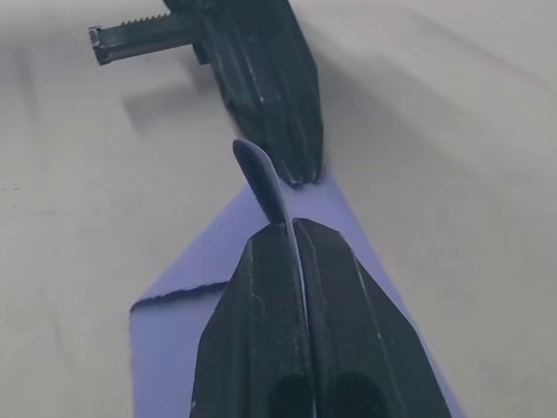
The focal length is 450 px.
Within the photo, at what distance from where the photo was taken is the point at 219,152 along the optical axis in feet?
0.568

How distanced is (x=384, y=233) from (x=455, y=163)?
45 mm

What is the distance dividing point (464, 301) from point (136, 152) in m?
0.126

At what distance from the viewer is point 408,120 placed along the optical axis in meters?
0.184

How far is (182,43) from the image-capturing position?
176 mm

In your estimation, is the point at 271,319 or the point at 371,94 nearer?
the point at 271,319

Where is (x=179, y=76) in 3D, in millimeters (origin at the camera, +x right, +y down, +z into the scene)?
(-46, -62, 207)

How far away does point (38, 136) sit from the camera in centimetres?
18.0

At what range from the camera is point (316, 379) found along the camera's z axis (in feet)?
0.205

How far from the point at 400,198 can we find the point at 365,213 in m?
0.014

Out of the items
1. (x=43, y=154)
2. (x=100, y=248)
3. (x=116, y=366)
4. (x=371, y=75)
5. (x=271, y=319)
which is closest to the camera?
(x=271, y=319)

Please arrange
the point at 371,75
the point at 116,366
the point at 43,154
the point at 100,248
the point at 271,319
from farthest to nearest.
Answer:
the point at 371,75 → the point at 43,154 → the point at 100,248 → the point at 116,366 → the point at 271,319

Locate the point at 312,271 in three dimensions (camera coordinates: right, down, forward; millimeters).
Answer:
(5, 10, 74)

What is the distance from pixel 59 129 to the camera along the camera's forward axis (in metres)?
0.183

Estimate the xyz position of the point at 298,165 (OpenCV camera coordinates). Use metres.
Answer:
(0.006, -0.015, 0.154)

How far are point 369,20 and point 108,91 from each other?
142 mm

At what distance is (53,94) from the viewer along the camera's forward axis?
7.81 inches

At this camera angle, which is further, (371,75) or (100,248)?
(371,75)

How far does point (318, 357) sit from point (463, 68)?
188mm

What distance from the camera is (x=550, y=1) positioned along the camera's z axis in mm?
256

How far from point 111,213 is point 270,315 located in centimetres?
10.5

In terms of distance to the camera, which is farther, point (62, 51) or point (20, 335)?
point (62, 51)

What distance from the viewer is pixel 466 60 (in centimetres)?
21.5
